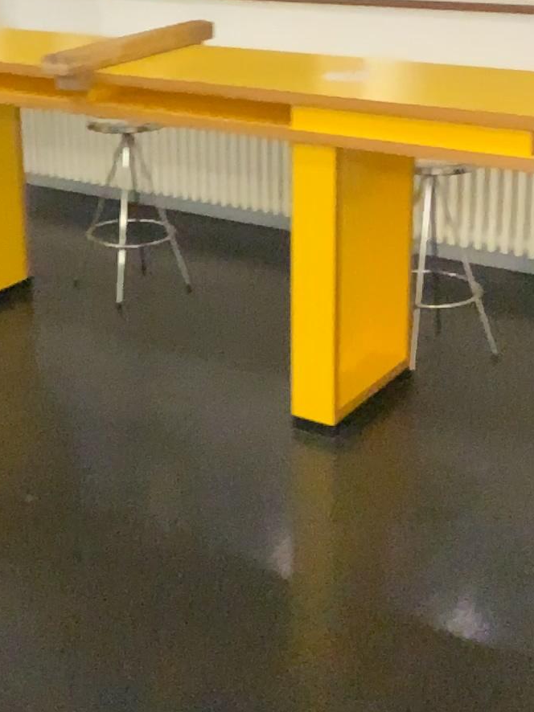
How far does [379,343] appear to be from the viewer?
3.46 meters

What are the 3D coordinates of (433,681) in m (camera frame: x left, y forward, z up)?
(-0.29, 2.44, -0.57)

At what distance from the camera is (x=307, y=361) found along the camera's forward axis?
331 centimetres

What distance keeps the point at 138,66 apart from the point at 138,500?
116cm

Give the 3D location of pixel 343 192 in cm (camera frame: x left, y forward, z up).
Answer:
(-19, 318, 40)

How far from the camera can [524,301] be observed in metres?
4.14

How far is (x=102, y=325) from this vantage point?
158 inches

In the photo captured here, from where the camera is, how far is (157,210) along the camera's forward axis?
4.79 metres

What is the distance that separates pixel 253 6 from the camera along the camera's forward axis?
184 inches

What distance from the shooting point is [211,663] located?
2.48 metres

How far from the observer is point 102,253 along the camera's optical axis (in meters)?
4.62

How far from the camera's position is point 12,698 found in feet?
7.74

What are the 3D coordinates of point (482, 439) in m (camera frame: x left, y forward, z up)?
(-0.53, 3.33, -0.20)
